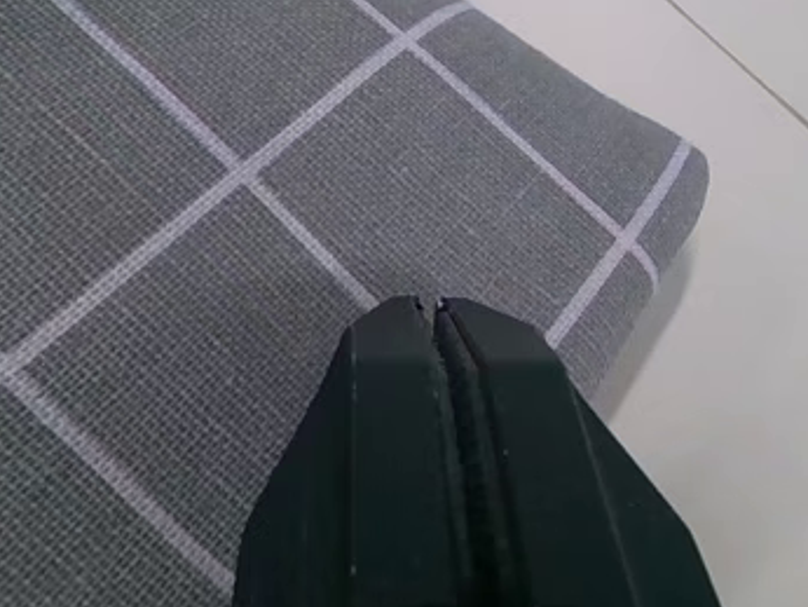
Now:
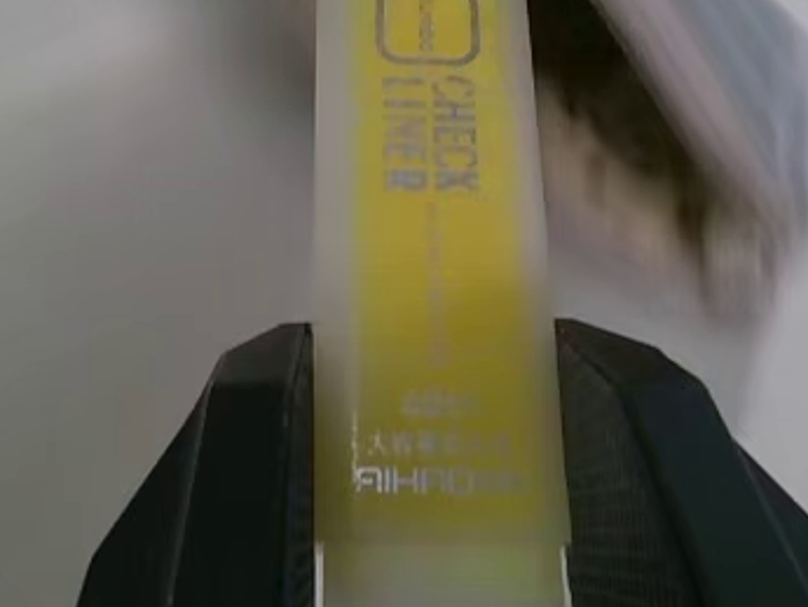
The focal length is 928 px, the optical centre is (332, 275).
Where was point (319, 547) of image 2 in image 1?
on the gripper
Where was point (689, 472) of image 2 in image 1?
on the gripper
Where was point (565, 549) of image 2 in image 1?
on the gripper
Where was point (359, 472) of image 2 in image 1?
out of view
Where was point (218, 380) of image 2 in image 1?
on the gripper
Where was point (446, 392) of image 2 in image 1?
out of view
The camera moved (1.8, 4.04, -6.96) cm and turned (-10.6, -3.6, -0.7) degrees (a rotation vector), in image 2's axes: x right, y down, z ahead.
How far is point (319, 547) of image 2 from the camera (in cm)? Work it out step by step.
In image 1: it moves with the camera, so can't triangulate
Depth: about 8.4 cm
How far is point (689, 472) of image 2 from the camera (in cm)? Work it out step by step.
In image 1: it moves with the camera, so can't triangulate
Depth: about 6.7 cm
